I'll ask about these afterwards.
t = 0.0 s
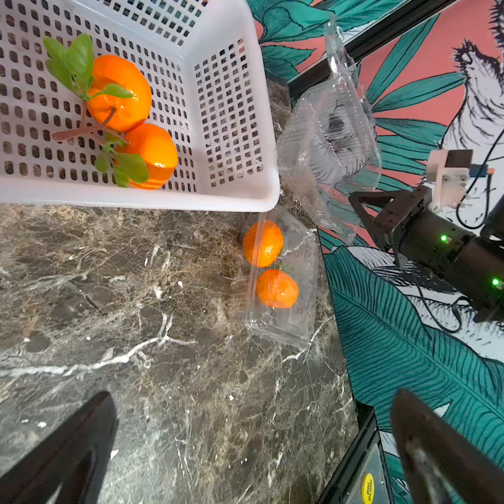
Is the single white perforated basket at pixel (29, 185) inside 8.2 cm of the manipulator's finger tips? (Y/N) N
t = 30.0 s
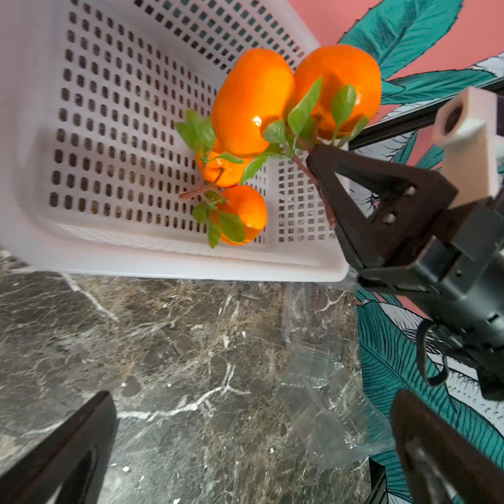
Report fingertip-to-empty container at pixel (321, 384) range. Roughly 44 cm.
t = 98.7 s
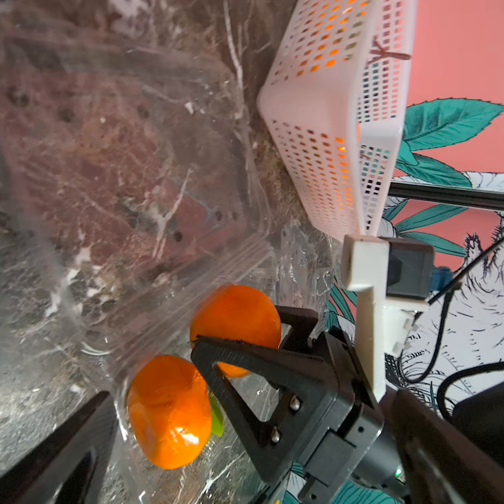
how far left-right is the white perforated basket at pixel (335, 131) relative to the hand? 7 cm to the right to line up with the white perforated basket at pixel (335, 131).
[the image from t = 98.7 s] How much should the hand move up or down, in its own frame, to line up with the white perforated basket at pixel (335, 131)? 6 cm up in the tool frame.
